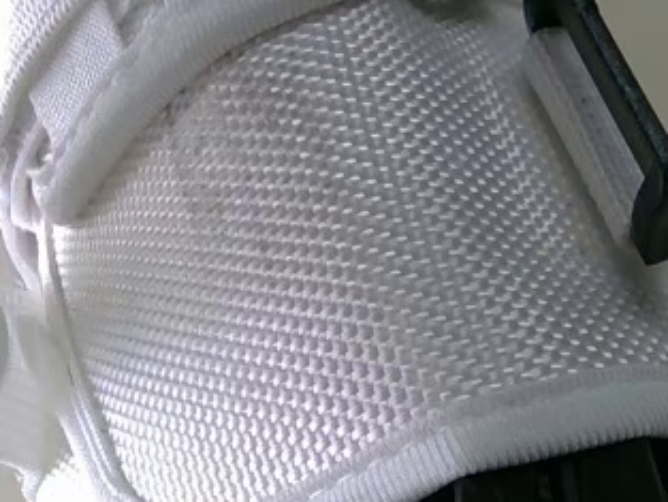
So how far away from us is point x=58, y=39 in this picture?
105 millimetres
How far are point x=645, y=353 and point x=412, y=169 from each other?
28 millimetres
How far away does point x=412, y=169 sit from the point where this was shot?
83 millimetres
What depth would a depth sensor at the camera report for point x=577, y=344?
72 millimetres
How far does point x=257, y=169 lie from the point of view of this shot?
88 millimetres
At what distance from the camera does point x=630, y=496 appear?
62 millimetres
